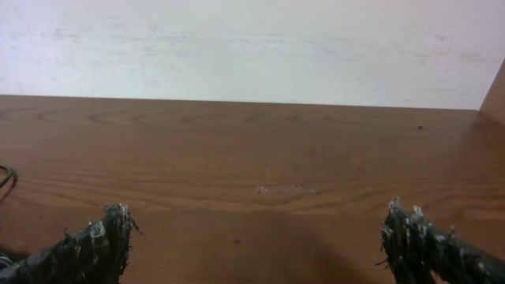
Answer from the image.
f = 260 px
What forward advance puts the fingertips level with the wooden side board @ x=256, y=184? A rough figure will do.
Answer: 24 cm
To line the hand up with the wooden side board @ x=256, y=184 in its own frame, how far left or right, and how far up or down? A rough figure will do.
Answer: 1 cm right, then 14 cm down
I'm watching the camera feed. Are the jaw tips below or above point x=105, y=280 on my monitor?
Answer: above
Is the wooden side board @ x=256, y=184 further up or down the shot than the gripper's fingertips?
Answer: up
